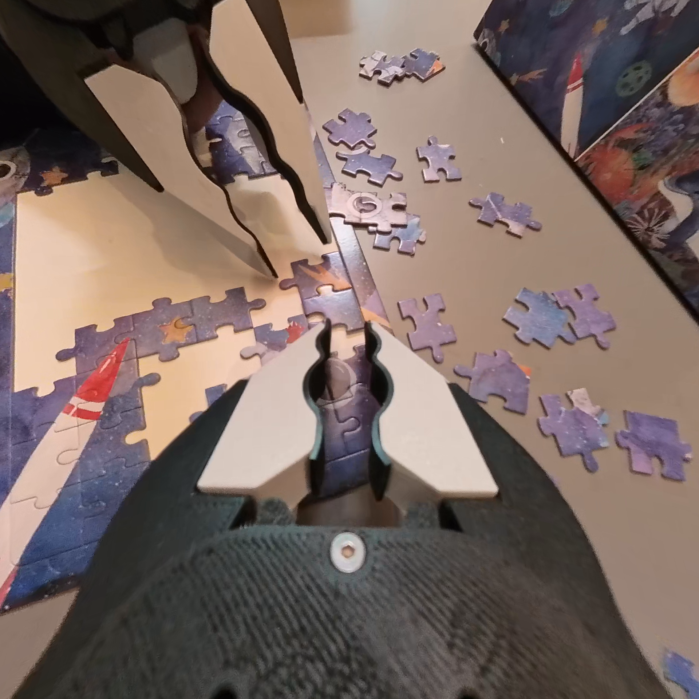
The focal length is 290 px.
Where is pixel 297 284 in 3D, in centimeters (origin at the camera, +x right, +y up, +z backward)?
(-3.2, 3.9, -17.8)

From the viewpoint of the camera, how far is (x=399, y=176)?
206 mm

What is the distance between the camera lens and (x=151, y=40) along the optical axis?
0.406 ft

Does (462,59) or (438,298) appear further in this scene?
(462,59)

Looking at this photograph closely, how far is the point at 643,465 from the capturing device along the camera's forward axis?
0.152m

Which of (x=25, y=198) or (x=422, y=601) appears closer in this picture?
(x=422, y=601)

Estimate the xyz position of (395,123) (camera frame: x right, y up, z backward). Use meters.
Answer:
(0.035, 0.172, -0.223)

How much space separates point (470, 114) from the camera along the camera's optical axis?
0.753 ft

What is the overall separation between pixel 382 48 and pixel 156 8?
0.688 ft

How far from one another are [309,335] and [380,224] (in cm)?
11.1

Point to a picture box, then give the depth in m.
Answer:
(624, 132), 0.189 m

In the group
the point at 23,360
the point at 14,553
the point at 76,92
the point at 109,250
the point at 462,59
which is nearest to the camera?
the point at 76,92

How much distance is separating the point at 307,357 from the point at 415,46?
30.9 centimetres

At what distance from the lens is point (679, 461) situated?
0.503ft

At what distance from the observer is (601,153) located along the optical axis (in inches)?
7.86

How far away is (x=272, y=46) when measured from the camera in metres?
0.126

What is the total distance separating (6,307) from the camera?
0.544 feet

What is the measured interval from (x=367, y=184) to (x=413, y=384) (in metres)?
0.170
